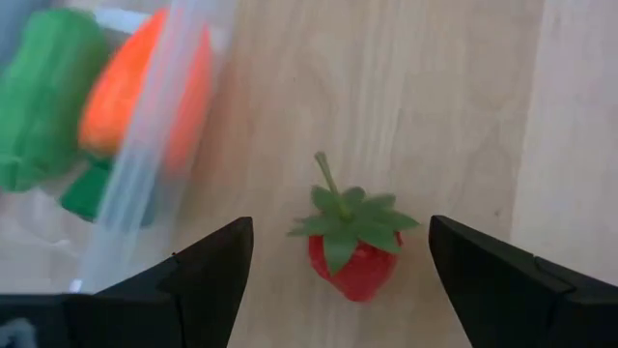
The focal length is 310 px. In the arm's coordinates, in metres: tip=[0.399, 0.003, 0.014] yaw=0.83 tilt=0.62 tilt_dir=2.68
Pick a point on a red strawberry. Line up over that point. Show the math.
Red strawberry: at (354, 252)
Where the gripper would land: (341, 229)
Gap right in the picture ≈ 0.005 m
Gap up in the picture ≈ -0.007 m
Picture right, in the arm's axes = (cos(yaw), sin(yaw)) = (cos(0.83), sin(0.83)) = (0.675, 0.738)
Picture up, in the arm's axes = (-sin(yaw), cos(yaw)) = (-0.738, 0.675)
Move = gap right * picture right + gap up * picture up = 0.005 * (0.675, 0.738) + (-0.007) * (-0.738, 0.675) = (0.009, -0.001) m
New position = tip + move = (0.399, 0.003) + (0.009, -0.001) = (0.408, 0.002) m
Length of the move = sqrt(0.009^2 + (-0.001)^2) = 0.009 m
Lined up before the move (within 0.02 m)? 0.009 < 0.02, so yes
